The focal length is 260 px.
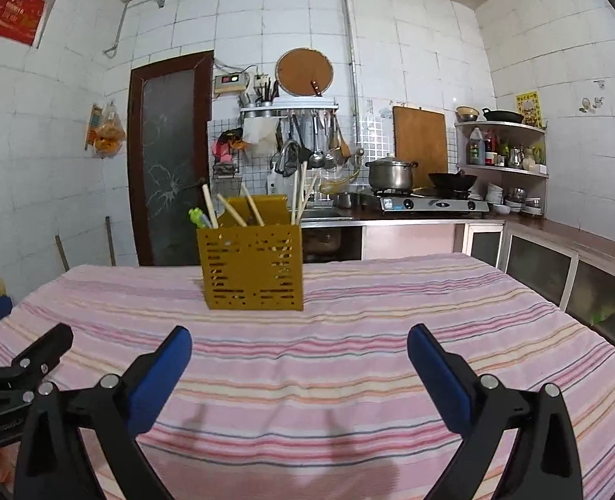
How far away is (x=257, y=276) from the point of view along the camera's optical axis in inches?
14.91

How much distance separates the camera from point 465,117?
1.520 metres

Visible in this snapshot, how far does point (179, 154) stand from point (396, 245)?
56.79 inches

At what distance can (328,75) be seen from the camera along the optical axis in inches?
56.91

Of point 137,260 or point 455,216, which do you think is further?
point 137,260

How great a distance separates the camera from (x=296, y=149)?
144.2 centimetres

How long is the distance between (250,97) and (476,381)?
5.678ft

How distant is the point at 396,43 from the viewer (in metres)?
1.416

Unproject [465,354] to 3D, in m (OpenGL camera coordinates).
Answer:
(0.181, -0.119, -0.245)

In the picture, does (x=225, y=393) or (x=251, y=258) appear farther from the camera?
(x=251, y=258)

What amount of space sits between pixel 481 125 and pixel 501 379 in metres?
1.941

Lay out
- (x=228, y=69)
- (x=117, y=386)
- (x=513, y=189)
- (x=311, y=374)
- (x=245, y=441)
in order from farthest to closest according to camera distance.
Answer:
(x=513, y=189), (x=228, y=69), (x=311, y=374), (x=245, y=441), (x=117, y=386)

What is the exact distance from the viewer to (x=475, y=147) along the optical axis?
1.511m

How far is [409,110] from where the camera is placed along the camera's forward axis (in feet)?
5.093

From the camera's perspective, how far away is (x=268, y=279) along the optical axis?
380mm

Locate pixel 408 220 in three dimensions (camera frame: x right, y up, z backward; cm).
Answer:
(46.3, 13.3, -114.3)

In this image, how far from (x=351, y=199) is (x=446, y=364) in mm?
1557

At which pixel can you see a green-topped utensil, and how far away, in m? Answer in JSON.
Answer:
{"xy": [197, 216], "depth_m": 0.350}
